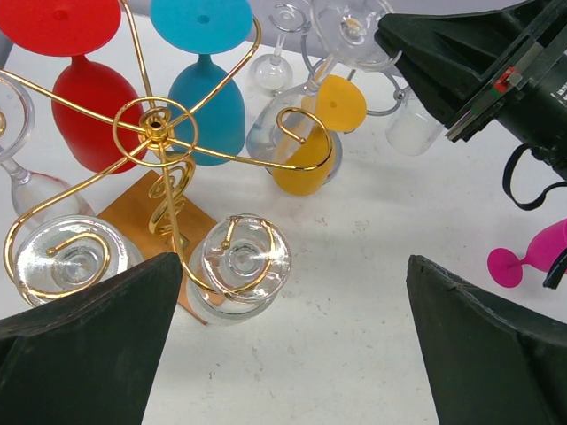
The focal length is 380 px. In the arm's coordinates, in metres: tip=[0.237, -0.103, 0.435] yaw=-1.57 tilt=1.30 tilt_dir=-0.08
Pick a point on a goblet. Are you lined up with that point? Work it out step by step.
Goblet: pixel (238, 263)
Where the gripper would land if lowered straight down: (251, 306)
Gap right in the image: about -0.011 m
Gap up in the image: about 0.023 m
Image right, in the arm's axes = (cos(yaw), sin(yaw)) = (cos(-1.57), sin(-1.57)) = (0.001, -1.000)
Image up, in the arm's axes = (-sin(yaw), cos(yaw)) = (1.000, 0.001)
Move = gap right * image right + gap up * image up = -0.011 * (0.001, -1.000) + 0.023 * (1.000, 0.001) = (0.023, 0.011) m
Goal = tip + move = (0.237, -0.103) + (0.023, 0.011) = (0.260, -0.092) m
Distance to move = sqrt(0.023^2 + 0.011^2) = 0.025 m
Lined up (within 0.02 m)? 0.025 >= 0.02, so no
